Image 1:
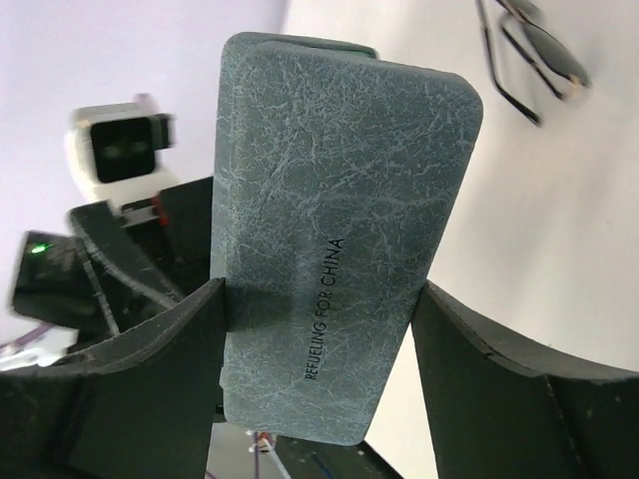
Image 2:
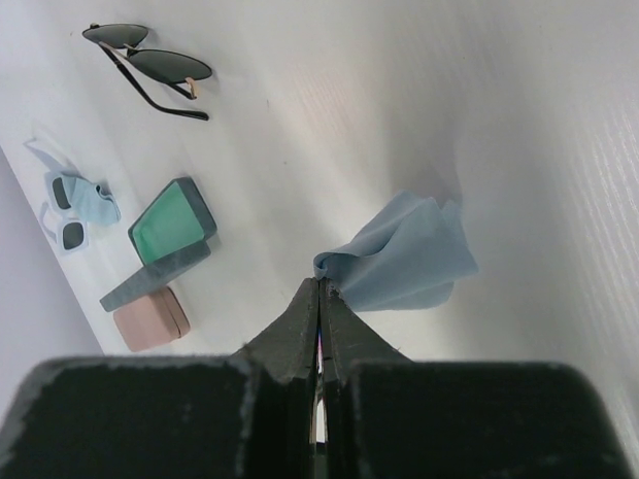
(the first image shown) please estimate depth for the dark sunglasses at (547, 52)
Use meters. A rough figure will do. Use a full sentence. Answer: Measured from the camera, the dark sunglasses at (547, 52) are 0.27 m away.
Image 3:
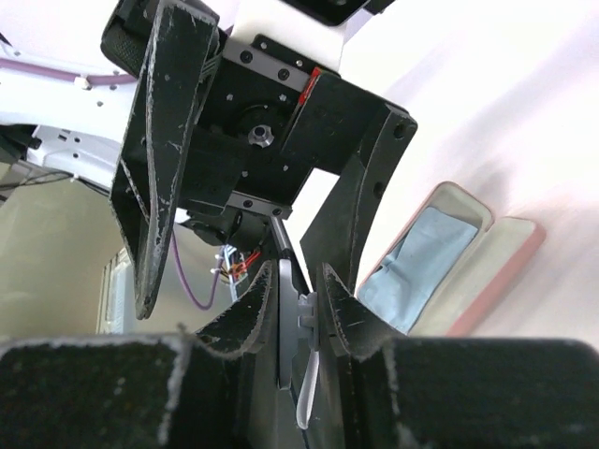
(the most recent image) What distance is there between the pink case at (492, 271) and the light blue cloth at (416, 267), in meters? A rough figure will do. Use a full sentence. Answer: The pink case at (492, 271) and the light blue cloth at (416, 267) sit about 0.08 m from each other.
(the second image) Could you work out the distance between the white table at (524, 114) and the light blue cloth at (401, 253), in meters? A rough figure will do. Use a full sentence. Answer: Taking depth into account, the white table at (524, 114) and the light blue cloth at (401, 253) are 0.10 m apart.
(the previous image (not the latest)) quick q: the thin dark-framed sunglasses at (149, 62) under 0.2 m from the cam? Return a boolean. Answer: False
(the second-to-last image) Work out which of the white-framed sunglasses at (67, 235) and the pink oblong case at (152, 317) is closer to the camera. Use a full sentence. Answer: When the white-framed sunglasses at (67, 235) and the pink oblong case at (152, 317) are compared by distance to the camera, the closer is the pink oblong case.
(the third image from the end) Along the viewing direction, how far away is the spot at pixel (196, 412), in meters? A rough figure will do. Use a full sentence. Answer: The range from the camera to the spot at pixel (196, 412) is 0.10 m.
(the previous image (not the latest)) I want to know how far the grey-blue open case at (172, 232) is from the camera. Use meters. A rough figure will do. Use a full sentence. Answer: From the lens, the grey-blue open case at (172, 232) is about 0.44 m away.
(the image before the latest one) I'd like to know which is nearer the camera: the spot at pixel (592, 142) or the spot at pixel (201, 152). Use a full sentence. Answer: The spot at pixel (592, 142) and the spot at pixel (201, 152) differ in depth, and the closer of them is the spot at pixel (592, 142).
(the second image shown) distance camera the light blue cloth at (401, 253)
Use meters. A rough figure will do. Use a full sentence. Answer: The estimated depth of the light blue cloth at (401, 253) from the camera is 0.16 m.
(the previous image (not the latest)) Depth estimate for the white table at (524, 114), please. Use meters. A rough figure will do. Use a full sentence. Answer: The image puts the white table at (524, 114) at a depth of 0.20 m.
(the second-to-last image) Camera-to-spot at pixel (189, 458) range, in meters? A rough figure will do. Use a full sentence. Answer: The spot at pixel (189, 458) has a depth from the camera of 0.03 m.
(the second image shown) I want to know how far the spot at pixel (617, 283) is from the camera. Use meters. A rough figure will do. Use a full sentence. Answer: Measured from the camera, the spot at pixel (617, 283) is 0.20 m away.
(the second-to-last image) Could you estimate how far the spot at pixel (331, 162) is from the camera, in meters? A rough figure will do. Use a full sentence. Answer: The spot at pixel (331, 162) has a depth from the camera of 0.29 m.
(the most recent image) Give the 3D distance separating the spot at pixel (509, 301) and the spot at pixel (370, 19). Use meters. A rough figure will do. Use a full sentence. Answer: From the spot at pixel (509, 301) to the spot at pixel (370, 19) it is 0.58 m.
